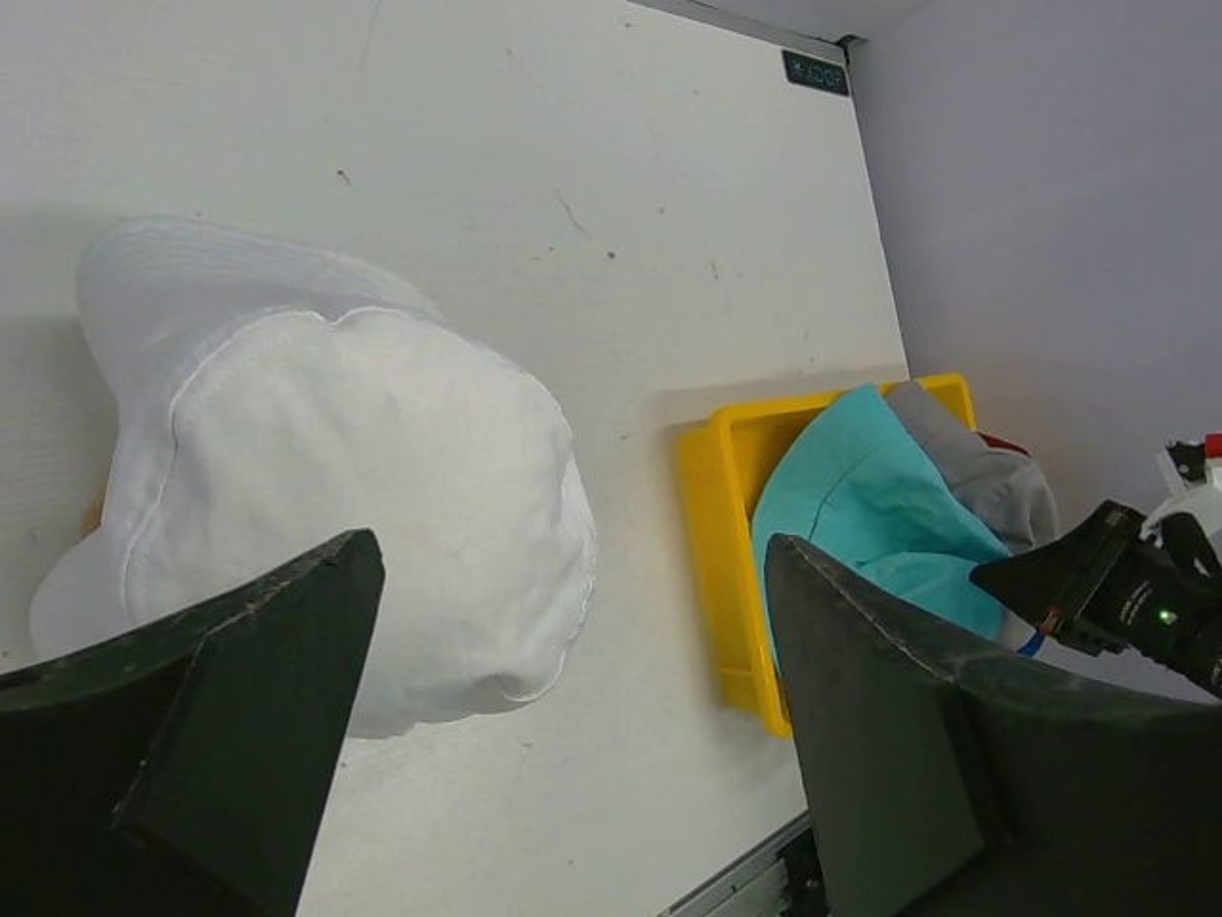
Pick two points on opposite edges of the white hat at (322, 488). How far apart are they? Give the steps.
Physical size ≈ 15.3 cm
Edge pixels: (117, 439), (594, 555)
Size in the image = √((594 - 117)² + (555 - 439)²) = 491 px
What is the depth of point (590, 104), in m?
0.582
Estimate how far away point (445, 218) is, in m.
0.494
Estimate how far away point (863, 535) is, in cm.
61.9
